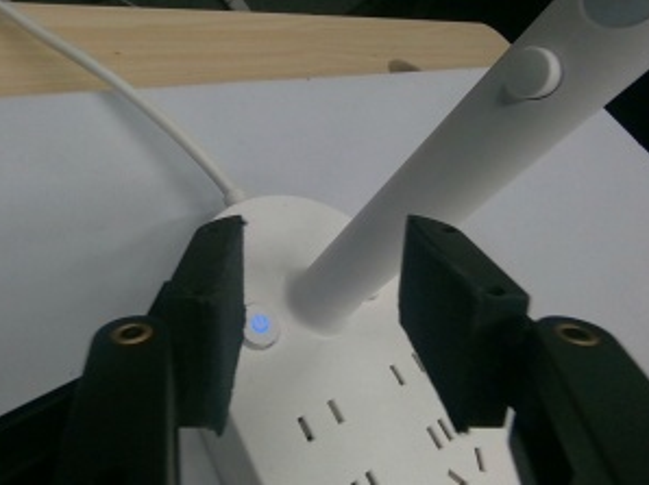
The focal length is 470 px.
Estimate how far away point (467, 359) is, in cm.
7.5
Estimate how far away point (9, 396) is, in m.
0.147
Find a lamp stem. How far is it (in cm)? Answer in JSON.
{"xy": [427, 181], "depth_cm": 11.3}
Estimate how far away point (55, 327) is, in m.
0.164
